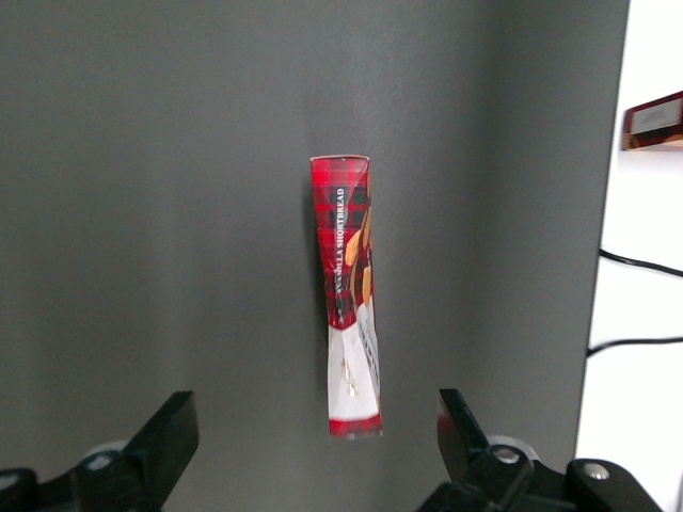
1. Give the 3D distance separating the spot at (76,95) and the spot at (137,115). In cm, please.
5.7
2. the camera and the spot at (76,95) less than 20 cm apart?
Nope
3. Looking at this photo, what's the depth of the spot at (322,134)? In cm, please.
38.3
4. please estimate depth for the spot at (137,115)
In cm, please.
37.9
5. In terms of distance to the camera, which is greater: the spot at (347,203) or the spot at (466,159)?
spot at (466,159)
